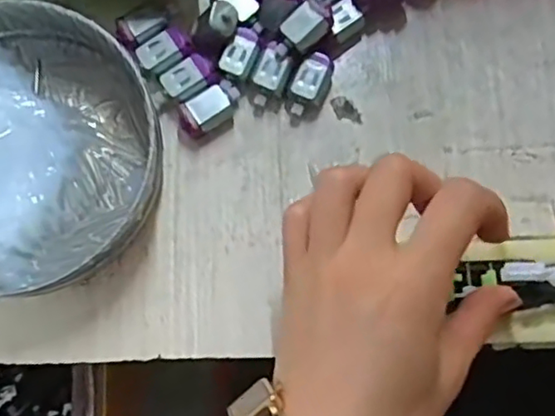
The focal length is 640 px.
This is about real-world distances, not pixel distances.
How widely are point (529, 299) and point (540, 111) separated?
0.108 m

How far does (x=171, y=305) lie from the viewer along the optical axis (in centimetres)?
32.0

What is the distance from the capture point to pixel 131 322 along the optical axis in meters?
0.320

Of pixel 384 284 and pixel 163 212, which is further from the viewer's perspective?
pixel 163 212

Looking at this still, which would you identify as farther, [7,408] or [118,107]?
[7,408]

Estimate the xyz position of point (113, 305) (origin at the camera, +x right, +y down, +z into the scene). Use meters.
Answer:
(-0.083, 0.050, 0.322)

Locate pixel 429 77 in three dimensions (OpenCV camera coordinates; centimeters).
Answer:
(8.3, -7.1, 34.4)

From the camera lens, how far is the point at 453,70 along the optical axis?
13.54 inches

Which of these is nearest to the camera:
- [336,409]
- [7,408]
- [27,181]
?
[336,409]

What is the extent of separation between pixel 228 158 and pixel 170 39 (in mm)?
69

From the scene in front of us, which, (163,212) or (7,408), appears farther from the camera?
(7,408)

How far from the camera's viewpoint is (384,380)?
0.750 ft

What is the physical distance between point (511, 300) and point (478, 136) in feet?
0.316

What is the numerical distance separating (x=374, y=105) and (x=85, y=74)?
0.516ft

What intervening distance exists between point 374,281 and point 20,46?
0.234 meters

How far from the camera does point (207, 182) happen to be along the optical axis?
33.2cm

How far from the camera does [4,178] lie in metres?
0.317

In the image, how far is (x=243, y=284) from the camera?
32.3cm

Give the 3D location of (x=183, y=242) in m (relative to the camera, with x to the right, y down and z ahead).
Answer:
(-0.049, 0.017, 0.326)

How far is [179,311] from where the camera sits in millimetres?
319

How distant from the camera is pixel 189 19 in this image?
34.7cm

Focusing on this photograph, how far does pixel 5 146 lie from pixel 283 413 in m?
0.191

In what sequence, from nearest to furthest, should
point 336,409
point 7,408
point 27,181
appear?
point 336,409, point 27,181, point 7,408
